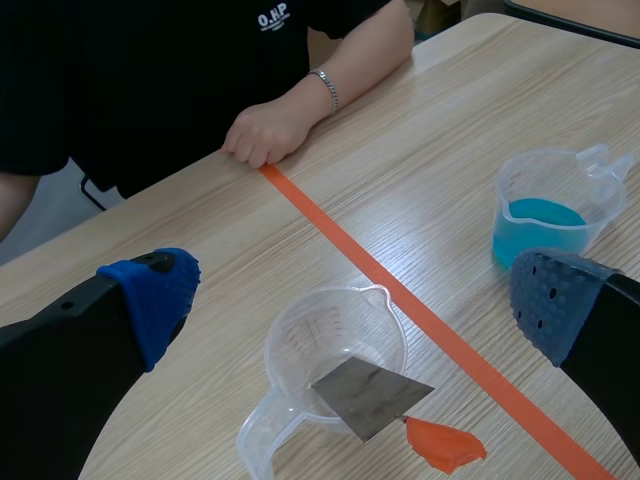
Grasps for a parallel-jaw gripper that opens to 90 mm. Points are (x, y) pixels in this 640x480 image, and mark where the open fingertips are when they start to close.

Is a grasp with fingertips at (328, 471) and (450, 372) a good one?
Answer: Yes

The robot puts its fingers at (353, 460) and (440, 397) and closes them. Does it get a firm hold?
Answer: Yes

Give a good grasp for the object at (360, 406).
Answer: [[350, 328], [423, 439]]

